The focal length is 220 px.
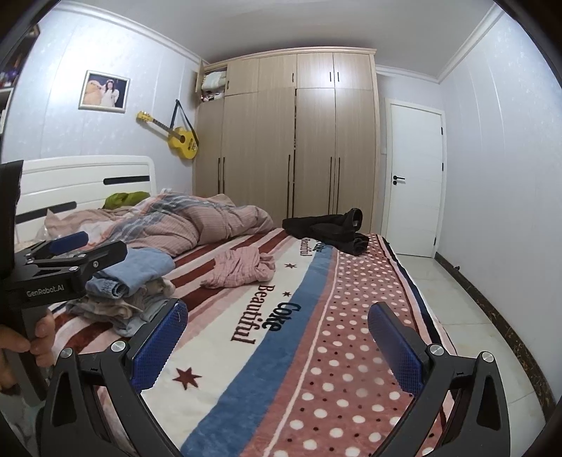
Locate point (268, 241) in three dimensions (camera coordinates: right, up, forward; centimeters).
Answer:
(-4.0, -0.9, 121.4)

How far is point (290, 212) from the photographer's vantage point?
7.532 feet

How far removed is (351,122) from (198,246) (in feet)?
6.133

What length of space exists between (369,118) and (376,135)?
0.623 feet

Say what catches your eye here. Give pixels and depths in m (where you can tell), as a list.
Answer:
- floor (467,316)
- striped bed blanket (245,379): 0.324 m

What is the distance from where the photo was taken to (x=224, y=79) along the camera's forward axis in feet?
6.830

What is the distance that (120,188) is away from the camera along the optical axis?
142.8cm

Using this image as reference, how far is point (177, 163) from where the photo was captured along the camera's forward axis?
224.8cm

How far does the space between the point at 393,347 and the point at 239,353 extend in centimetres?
38.3

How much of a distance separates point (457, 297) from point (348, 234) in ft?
4.843

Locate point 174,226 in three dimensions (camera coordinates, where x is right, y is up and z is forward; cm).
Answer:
(-50.5, 6.7, 99.3)

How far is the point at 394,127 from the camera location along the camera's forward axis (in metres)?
2.192

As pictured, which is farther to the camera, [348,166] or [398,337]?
[348,166]

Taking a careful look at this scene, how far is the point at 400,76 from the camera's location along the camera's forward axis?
1.931 meters

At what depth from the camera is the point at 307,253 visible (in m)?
1.006

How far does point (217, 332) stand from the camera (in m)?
0.456

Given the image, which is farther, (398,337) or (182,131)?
(182,131)

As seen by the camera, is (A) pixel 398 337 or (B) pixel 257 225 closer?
(A) pixel 398 337
